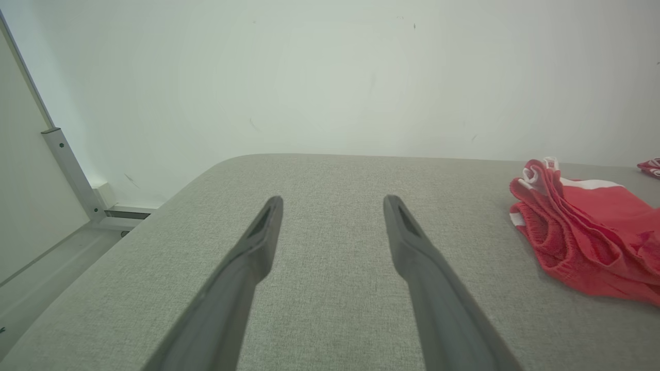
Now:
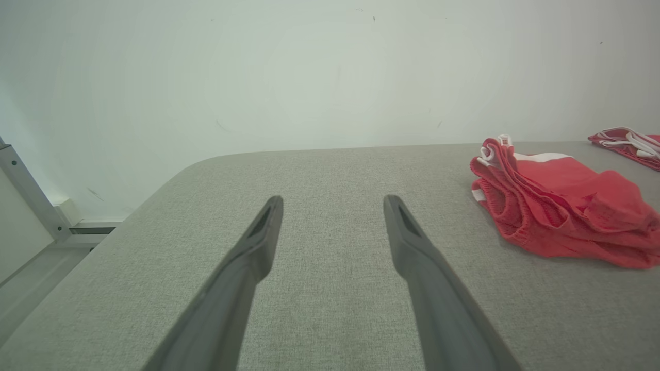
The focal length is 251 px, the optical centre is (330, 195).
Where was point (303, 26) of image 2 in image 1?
[343, 31]
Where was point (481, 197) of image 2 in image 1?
[520, 221]
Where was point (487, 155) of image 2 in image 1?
[529, 178]
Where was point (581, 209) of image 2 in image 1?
[635, 247]
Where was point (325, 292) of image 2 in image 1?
[347, 307]
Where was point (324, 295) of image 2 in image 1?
[345, 310]
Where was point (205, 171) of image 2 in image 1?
[236, 169]
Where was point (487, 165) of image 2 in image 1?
[529, 188]
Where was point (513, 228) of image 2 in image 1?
[555, 259]
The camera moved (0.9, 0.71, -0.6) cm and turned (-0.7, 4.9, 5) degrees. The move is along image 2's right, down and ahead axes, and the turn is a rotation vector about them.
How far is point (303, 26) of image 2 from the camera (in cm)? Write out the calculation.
Match in image 1: (343, 31)
Lens distortion: small
Corrected for the turn = (343, 31) rotated by (0.7, -4.9, -5) degrees = (307, 27)
Disparity in x = 307 − 303 = 4 px, too small to triangulate
Depth by eye ≈ 56.5 cm
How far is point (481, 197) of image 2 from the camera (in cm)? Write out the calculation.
Match in image 1: (520, 221)
Lens distortion: small
Corrected for the turn = (520, 221) rotated by (0.7, -4.9, -5) degrees = (489, 202)
Disparity in x = 489 − 481 = 8 px, too small to triangulate
Depth by eye ≈ 32.0 cm
